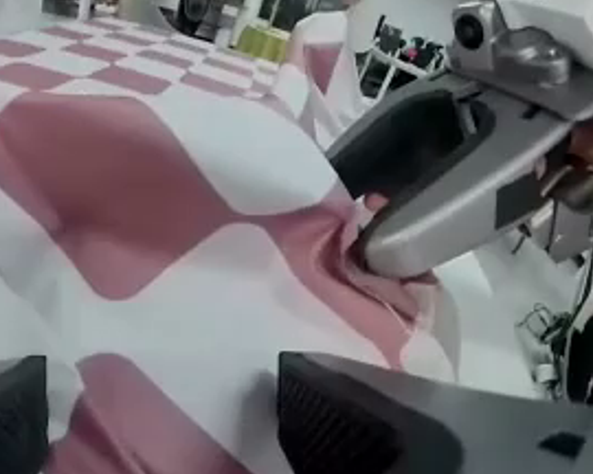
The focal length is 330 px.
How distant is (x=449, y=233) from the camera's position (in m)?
0.130

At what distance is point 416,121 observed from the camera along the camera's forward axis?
0.193 m

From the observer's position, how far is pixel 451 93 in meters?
0.178

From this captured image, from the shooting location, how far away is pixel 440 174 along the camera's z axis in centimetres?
14.0

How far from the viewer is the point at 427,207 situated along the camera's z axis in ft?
0.439

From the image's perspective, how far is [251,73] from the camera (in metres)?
0.520

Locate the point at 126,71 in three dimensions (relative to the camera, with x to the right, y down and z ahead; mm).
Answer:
(-189, -198, 322)

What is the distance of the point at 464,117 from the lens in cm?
17.4

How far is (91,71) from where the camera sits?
11.31 inches

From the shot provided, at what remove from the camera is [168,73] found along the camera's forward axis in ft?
1.200
